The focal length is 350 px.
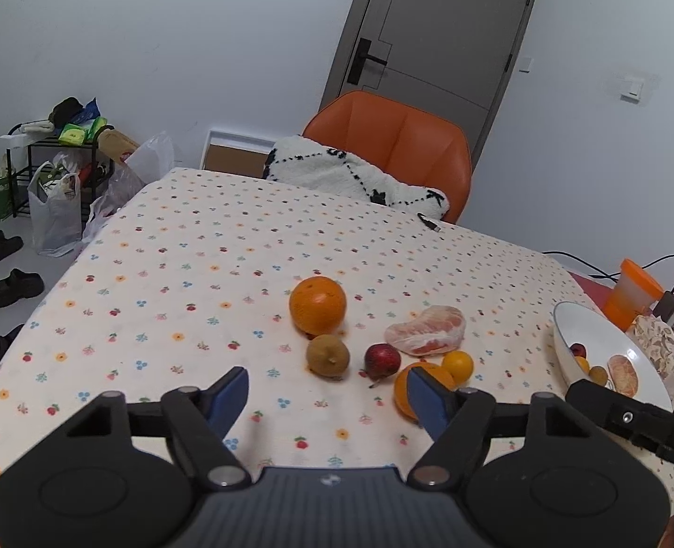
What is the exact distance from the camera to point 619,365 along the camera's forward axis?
1.010 feet

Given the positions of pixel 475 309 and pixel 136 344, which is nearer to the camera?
pixel 136 344

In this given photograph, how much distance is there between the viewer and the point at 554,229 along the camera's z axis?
3.787ft

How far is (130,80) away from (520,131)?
1859mm

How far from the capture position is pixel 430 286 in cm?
35.8

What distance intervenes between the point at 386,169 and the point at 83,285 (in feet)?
2.841

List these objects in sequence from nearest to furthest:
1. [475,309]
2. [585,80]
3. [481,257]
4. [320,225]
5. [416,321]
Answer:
[416,321], [475,309], [320,225], [481,257], [585,80]

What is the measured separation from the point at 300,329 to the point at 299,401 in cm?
6.4

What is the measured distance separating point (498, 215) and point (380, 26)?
3.402 ft

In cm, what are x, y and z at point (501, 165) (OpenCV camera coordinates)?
(79.9, -53.5, 151.8)

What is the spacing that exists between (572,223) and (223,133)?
1.535 metres

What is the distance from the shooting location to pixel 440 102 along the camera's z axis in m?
1.541

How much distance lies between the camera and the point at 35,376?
0.140m

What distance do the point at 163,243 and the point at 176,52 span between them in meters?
1.508

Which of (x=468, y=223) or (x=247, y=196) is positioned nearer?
(x=247, y=196)

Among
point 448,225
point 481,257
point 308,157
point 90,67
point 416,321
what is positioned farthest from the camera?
point 90,67

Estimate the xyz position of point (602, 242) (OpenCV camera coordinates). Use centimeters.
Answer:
(88.8, -11.7, 92.0)

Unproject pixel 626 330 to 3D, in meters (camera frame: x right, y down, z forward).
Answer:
(0.484, 0.087, 0.430)

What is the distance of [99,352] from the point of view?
17.3 cm

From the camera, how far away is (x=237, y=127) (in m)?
1.507

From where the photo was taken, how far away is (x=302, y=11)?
4.080 feet

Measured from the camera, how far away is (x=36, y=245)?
3.811ft
